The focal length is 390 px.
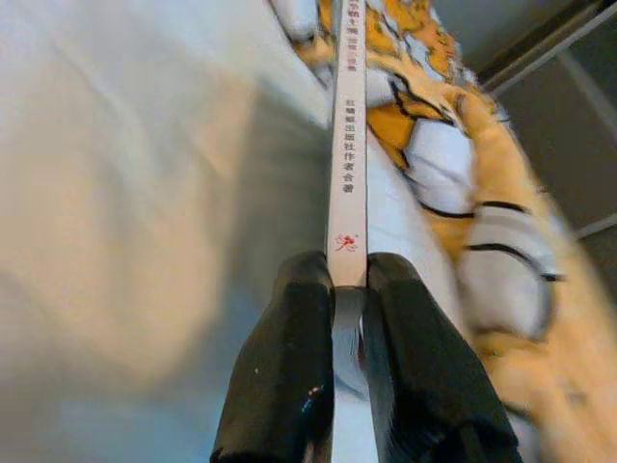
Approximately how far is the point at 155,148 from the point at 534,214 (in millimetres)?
298

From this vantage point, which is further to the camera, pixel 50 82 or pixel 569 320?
pixel 569 320

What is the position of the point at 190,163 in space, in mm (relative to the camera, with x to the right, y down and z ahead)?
(-61, -34, 195)

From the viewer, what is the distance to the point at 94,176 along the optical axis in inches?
6.19

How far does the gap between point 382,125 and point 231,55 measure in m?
0.155

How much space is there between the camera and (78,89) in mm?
172

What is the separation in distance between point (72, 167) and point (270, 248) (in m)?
0.095

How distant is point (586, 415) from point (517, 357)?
46 mm

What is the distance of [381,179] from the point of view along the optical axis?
0.319 m

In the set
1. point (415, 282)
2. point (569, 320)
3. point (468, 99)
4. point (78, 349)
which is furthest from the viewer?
point (468, 99)

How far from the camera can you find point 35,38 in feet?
0.553

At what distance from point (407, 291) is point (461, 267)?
0.281m

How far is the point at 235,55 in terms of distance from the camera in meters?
0.265

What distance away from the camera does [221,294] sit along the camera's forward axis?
171 millimetres

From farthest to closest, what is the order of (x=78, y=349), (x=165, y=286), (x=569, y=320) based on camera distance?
(x=569, y=320)
(x=165, y=286)
(x=78, y=349)

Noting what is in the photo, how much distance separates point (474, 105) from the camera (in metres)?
0.442

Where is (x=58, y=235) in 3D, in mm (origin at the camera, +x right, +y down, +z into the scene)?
(-91, 1, 137)

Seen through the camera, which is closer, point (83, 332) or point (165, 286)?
point (83, 332)

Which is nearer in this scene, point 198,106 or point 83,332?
point 83,332

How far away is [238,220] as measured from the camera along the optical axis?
0.648ft

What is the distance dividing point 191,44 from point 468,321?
0.280 m

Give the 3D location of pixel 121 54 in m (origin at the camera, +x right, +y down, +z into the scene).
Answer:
(-0.098, -0.091, 0.197)

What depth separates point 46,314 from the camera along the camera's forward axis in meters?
0.124
